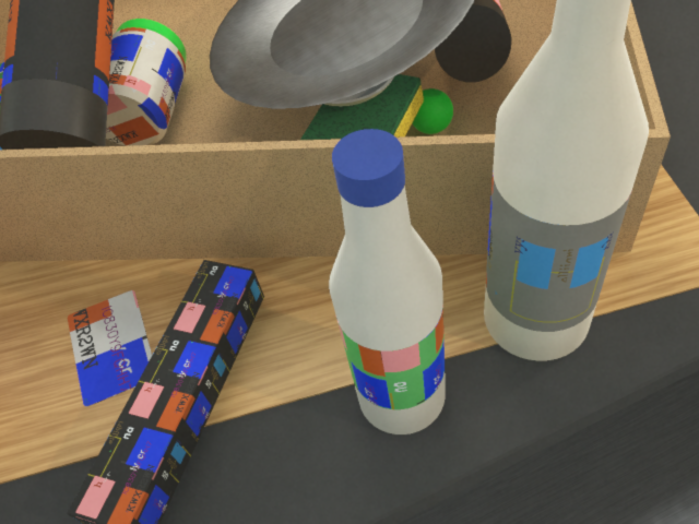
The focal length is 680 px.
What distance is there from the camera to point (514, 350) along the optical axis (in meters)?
0.473

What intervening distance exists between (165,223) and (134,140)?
0.471 feet

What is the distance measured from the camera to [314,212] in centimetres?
50.6

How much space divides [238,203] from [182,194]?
4.0 cm

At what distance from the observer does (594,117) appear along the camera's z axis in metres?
0.308

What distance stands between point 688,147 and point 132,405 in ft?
1.596

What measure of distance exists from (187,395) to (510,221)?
235mm

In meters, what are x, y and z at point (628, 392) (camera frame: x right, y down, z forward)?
(0.188, 0.088, 0.454)

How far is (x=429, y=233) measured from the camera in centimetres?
51.6

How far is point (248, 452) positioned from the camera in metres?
0.463

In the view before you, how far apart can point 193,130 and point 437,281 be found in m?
0.384

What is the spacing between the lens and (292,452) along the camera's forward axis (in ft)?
1.506

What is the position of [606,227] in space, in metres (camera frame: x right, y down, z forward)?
(0.138, -0.019, 0.362)

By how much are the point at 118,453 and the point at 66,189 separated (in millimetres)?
197

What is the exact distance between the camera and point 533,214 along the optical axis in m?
0.356

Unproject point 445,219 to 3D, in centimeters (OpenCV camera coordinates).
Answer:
(7.1, -3.1, 50.2)

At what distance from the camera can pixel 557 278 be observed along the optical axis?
0.392m

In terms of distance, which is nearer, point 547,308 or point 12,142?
point 547,308

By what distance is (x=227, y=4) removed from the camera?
773 millimetres
